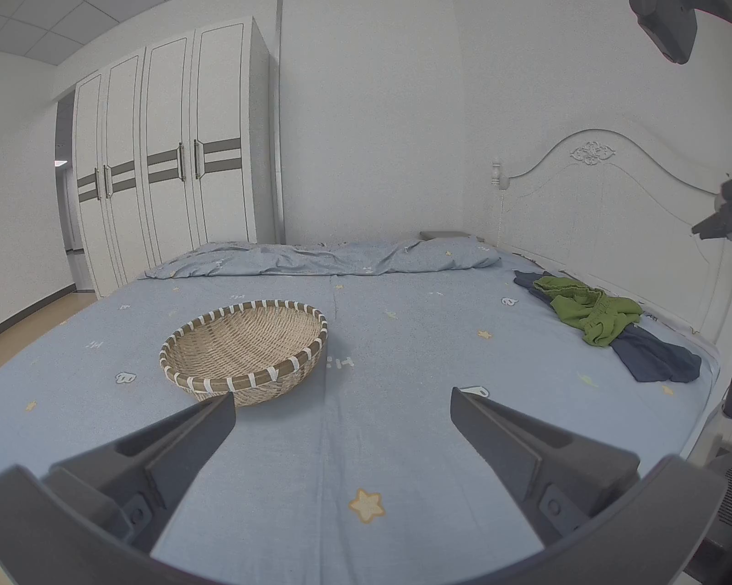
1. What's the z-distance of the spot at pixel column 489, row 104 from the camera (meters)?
1.27 m
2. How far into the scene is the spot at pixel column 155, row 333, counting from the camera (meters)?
0.45 m
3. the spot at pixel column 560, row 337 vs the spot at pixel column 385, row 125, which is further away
The spot at pixel column 385, row 125
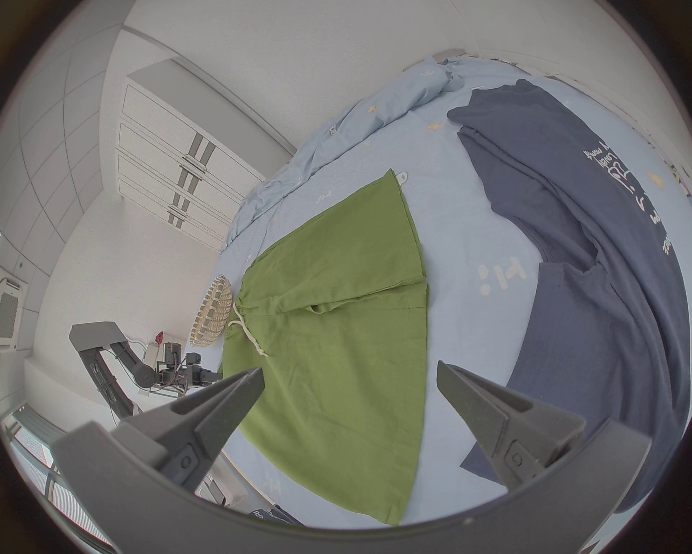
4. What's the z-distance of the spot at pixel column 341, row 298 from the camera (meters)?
0.25 m
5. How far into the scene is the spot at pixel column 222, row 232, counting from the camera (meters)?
1.86 m
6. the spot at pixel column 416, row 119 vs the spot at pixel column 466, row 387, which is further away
The spot at pixel column 416, row 119
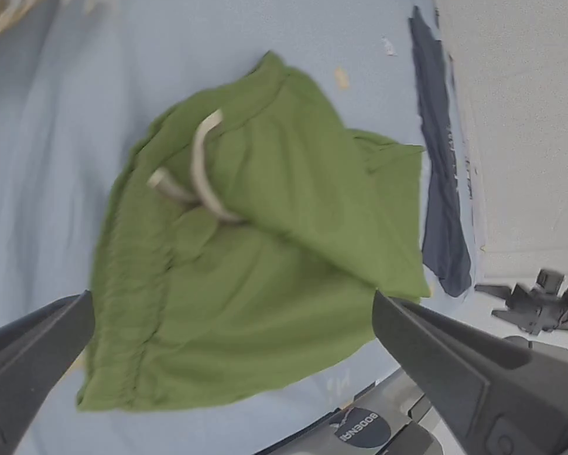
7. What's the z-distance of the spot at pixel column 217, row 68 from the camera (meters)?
0.24 m
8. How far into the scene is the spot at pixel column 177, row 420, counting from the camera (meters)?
0.22 m
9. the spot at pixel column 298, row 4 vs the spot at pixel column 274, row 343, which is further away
The spot at pixel column 298, row 4
